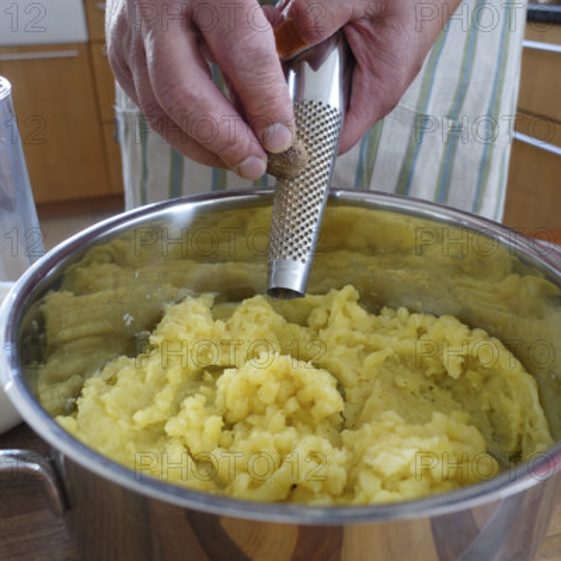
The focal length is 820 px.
How far from the camera would you say the mashed potato is? Give it in cm.

36.0 cm

In this picture, how far from the camera is the surface at (512, 361)? Give it in cm.

38.6 cm

Is the surface at (255, 254) nearer to the camera than the metal nutmeg grater at (314, 181), or the other way round?

The metal nutmeg grater at (314, 181)

delta depth the surface at (401, 302) vs the surface at (180, 25)? Give it in cm.

11.0 cm

If I drew a straight line from the metal nutmeg grater at (314, 181) to the mashed potato at (295, 399), how long would it be? Give it in cm.

9.8 cm

